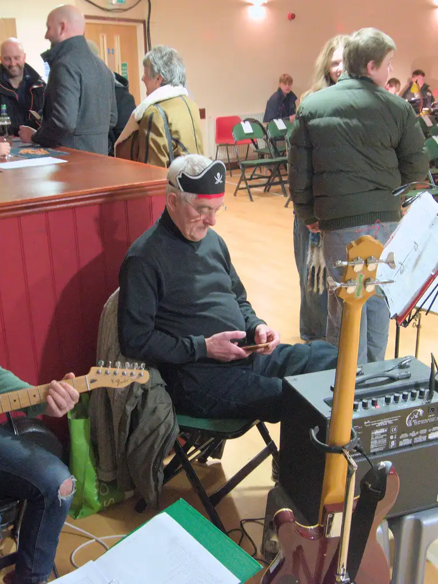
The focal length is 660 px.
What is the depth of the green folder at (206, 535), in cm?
171.9
